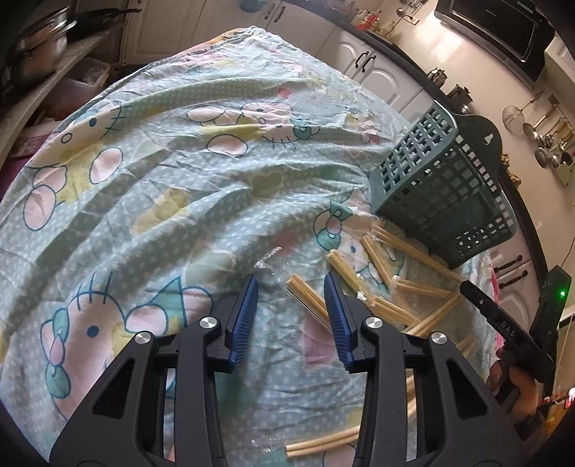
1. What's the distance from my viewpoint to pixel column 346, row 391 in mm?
112 mm.
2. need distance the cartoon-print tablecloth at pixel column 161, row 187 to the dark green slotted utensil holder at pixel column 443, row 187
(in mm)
223 mm.
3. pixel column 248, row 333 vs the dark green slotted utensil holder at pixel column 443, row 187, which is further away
The dark green slotted utensil holder at pixel column 443, row 187.
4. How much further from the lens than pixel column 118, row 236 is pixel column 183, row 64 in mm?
95 mm.
